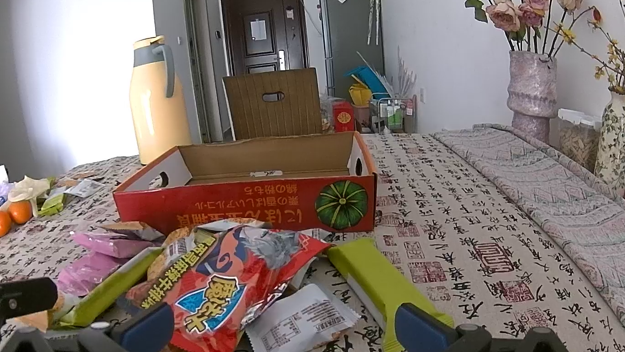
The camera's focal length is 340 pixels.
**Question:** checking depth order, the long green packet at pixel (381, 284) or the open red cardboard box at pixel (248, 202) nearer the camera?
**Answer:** Going with the long green packet.

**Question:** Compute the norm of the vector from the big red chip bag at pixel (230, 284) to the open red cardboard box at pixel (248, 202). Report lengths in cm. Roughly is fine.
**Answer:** About 15 centimeters apart.

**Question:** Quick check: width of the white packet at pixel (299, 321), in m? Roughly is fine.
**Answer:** 0.04 meters or so.

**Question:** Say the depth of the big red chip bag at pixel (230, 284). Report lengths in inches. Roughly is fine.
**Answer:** Somewhere near 10 inches.

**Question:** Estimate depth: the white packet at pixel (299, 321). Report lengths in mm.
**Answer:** Maybe 239 millimeters.

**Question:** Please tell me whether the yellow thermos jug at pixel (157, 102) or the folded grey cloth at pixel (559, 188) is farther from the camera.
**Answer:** The yellow thermos jug is more distant.

